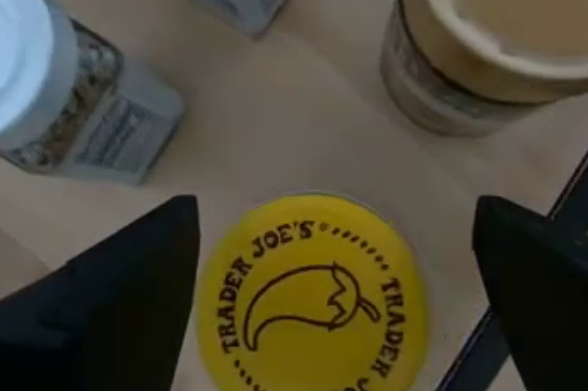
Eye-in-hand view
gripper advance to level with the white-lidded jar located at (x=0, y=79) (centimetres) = 2.5
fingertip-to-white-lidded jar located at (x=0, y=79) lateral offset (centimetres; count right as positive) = -7.5
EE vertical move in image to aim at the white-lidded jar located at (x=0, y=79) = up
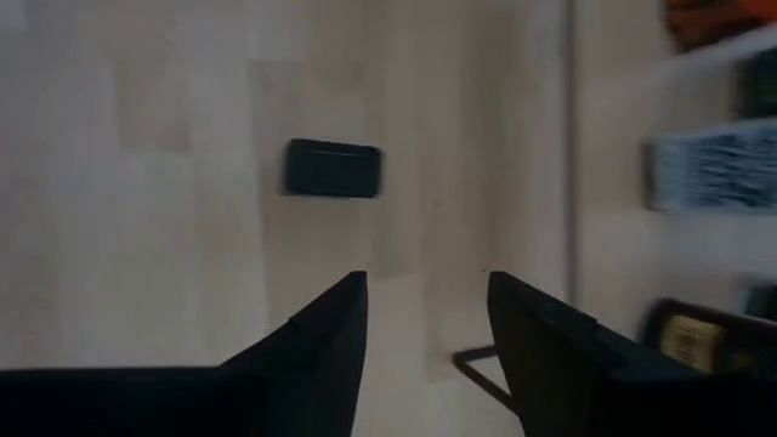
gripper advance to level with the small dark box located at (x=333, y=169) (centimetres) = 13.0
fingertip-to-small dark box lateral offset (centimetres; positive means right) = -4.5
